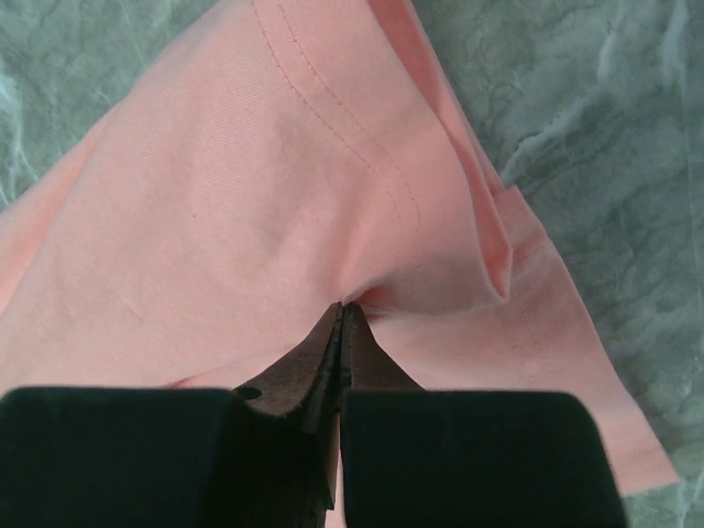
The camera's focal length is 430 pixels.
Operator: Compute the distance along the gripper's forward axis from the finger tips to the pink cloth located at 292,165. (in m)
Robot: 0.027
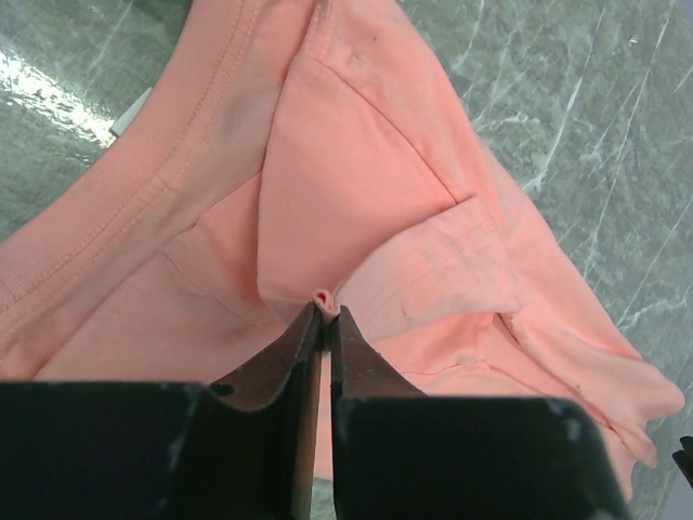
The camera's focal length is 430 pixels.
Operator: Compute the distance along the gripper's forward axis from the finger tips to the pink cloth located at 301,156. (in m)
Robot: 0.090
